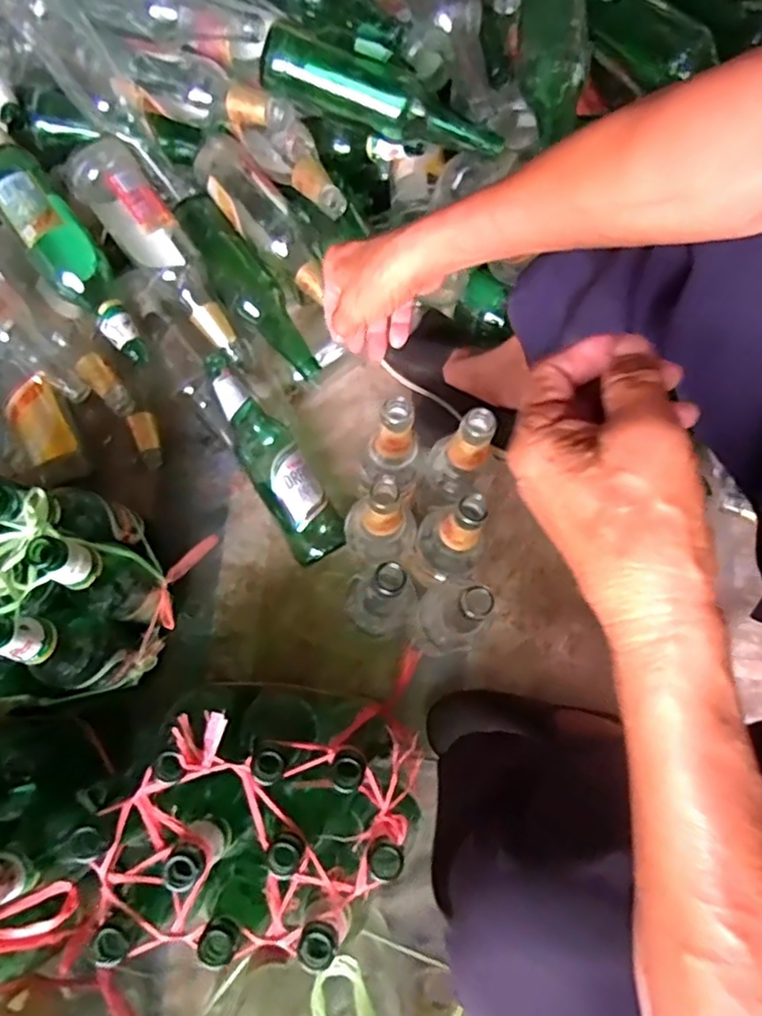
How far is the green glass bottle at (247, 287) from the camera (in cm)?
73.2
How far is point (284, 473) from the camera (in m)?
0.69
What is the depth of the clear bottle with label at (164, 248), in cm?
71.3
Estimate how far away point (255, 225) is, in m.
0.72
